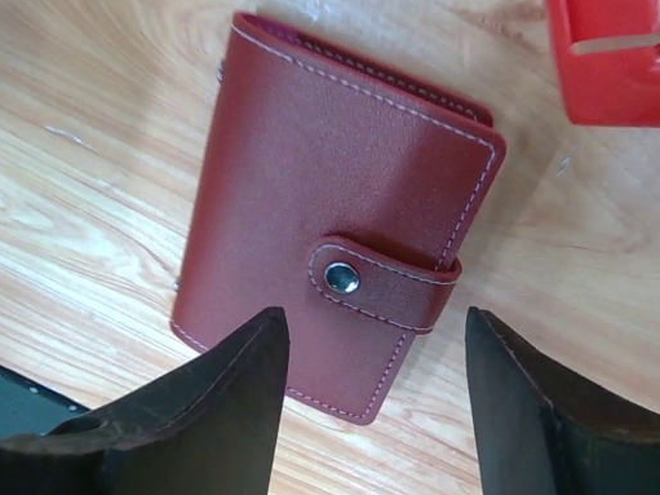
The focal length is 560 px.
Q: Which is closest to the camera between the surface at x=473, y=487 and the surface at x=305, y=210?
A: the surface at x=305, y=210
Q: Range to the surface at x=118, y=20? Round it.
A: 17 centimeters
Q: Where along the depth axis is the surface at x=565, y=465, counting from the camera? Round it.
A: 7 centimeters
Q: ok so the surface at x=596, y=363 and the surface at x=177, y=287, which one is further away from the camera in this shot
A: the surface at x=177, y=287
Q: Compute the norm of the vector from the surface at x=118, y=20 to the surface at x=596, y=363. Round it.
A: 18 centimeters
